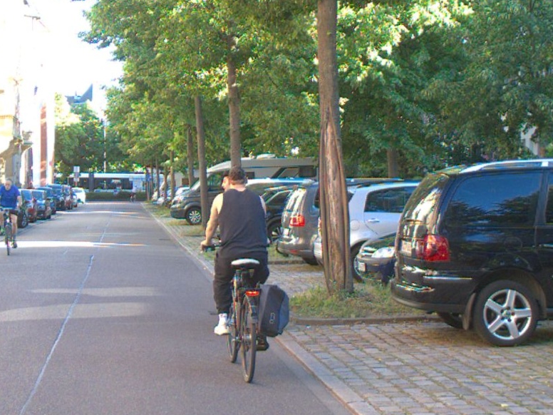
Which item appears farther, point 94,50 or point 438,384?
point 94,50

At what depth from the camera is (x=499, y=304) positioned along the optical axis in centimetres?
1162

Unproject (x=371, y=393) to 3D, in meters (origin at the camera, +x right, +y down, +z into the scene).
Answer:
(0.71, 1.35, 8.94)

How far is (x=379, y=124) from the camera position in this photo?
116 feet

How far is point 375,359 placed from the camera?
1072 centimetres

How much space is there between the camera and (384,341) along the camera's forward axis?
39.3 feet

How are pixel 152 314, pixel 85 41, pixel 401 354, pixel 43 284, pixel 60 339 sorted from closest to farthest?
pixel 401 354 → pixel 60 339 → pixel 152 314 → pixel 43 284 → pixel 85 41

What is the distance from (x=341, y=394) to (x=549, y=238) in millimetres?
3523

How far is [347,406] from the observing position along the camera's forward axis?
8.53 meters

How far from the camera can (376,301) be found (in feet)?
46.9

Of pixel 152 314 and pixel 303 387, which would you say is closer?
pixel 303 387

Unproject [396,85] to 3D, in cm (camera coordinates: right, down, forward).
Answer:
(349, -343, 3432)

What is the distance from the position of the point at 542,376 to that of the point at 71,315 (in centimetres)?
655

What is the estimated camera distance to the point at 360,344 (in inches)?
465

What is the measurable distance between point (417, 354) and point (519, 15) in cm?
1562

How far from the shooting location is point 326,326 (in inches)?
521

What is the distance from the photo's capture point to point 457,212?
1173cm

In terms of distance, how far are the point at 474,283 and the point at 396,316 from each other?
215 cm

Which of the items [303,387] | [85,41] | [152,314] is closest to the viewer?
[303,387]

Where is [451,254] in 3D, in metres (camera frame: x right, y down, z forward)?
(1.71, 0.44, 11.60)

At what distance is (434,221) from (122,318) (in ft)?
13.8

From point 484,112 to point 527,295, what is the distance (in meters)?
14.0

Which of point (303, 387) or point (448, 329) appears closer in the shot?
point (303, 387)
